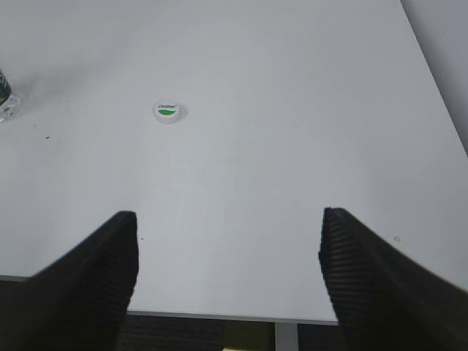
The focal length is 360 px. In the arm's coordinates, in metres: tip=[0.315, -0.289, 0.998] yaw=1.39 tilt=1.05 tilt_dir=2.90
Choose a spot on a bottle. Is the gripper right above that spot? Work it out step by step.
Bottle: at (10, 102)
Spot straight below the gripper: (203, 348)
Gap right in the picture ≈ -0.245 m
Gap up in the picture ≈ 0.277 m
Picture right, in the arm's axes = (cos(yaw), sin(yaw)) = (cos(1.39), sin(1.39)) = (0.180, 0.984)
Picture up, in the arm's axes = (-sin(yaw), cos(yaw)) = (-0.984, 0.180)
Move = gap right × picture right + gap up × picture up = -0.245 × (0.180, 0.984) + 0.277 × (-0.984, 0.180) = (-0.317, -0.191) m
Goal = tip + move = (0.315, -0.289) + (-0.317, -0.191) = (-0.002, -0.480) m
Distance to move = √((-0.317)² + (-0.191)²) = 0.370 m
Lined up (within 0.02 m)? 0.370 ≥ 0.02, so no
